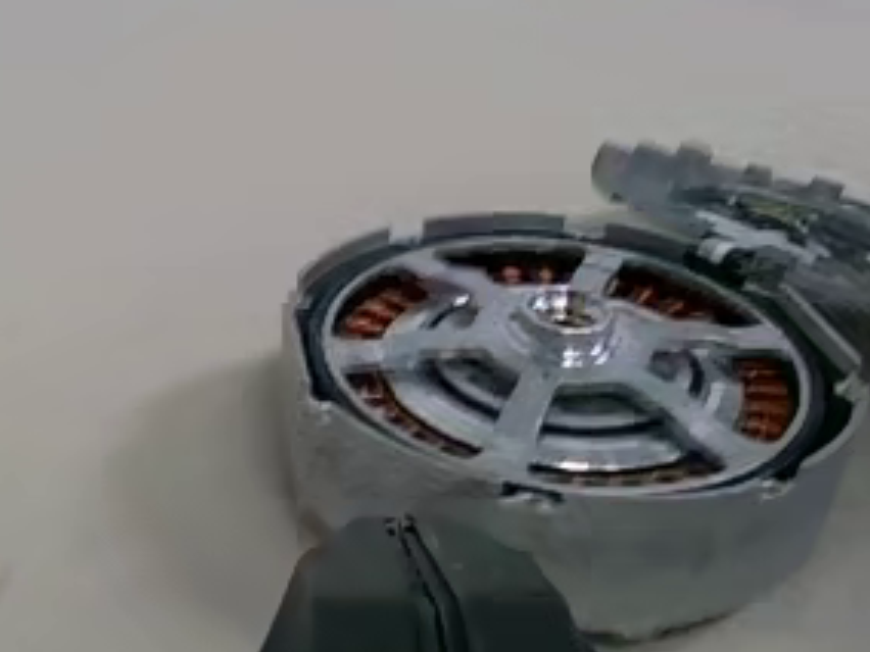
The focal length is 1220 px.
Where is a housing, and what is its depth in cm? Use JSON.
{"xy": [577, 433], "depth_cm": 18.0}
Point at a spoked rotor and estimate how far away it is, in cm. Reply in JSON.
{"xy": [577, 347], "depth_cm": 18.8}
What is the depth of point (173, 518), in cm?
19.4
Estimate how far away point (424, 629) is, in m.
0.074
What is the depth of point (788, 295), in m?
0.207
